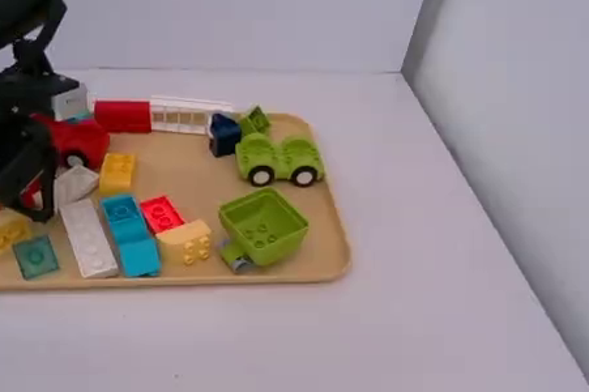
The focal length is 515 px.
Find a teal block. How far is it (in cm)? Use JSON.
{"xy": [35, 257], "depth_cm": 46.3}
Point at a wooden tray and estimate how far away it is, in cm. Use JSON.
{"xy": [333, 217], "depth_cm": 54.2}
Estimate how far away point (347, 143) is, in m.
0.643
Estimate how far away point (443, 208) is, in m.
0.574
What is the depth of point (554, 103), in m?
0.502
